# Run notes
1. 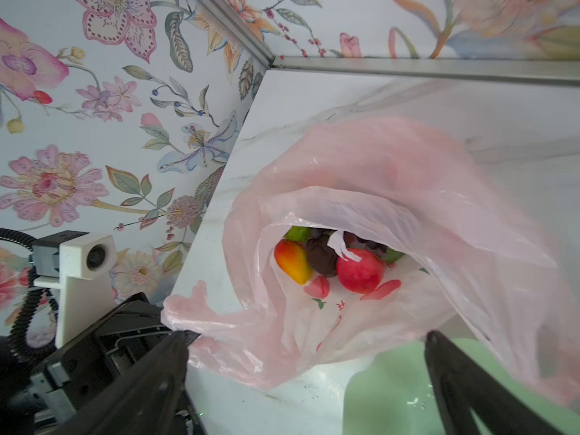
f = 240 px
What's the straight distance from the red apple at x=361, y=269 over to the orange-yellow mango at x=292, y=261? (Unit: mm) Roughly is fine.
around 127 millimeters

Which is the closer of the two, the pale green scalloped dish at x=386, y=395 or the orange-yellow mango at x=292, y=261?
the pale green scalloped dish

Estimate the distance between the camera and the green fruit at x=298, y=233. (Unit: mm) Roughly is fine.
around 408 millimeters

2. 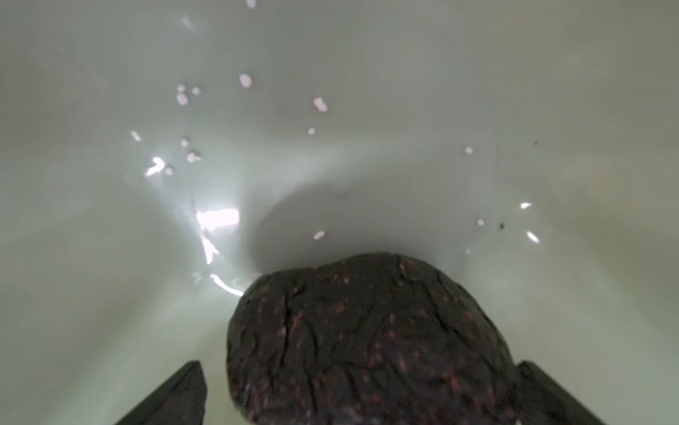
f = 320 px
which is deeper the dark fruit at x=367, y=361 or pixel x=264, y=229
pixel x=264, y=229

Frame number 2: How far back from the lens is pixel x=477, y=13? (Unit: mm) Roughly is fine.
around 75 millimeters

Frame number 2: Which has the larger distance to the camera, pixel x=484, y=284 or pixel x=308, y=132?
pixel x=484, y=284

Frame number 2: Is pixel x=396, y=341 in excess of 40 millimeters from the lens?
yep

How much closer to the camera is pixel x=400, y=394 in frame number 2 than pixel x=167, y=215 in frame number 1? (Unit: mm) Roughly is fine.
596 millimeters

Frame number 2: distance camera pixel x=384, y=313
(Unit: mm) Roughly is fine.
around 84 millimeters

